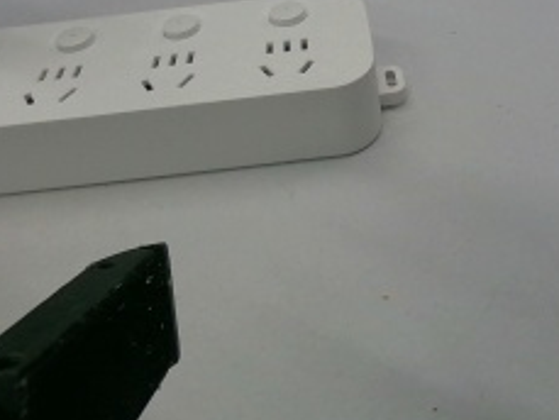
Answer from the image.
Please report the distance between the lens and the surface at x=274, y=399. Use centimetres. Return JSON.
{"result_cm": 14.0}
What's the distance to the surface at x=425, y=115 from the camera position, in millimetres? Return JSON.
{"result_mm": 201}
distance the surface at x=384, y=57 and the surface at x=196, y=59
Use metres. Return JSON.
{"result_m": 0.084}
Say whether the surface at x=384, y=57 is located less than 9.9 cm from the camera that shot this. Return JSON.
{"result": false}
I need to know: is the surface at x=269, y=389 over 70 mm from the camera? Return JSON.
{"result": true}
